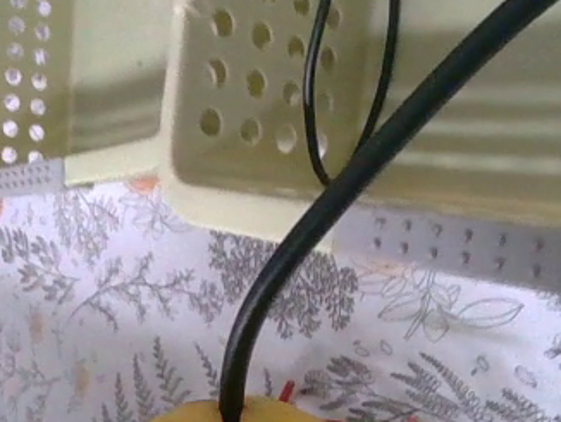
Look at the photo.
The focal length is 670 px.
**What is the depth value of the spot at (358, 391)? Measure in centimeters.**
24.2 centimeters

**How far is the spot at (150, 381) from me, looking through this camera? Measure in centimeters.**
32.1 centimeters

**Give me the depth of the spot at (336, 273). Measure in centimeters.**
25.2 centimeters

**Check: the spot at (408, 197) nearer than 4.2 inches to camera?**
nope

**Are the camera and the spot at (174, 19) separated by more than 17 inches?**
nope

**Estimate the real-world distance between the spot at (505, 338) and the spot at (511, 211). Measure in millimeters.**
39 millimeters

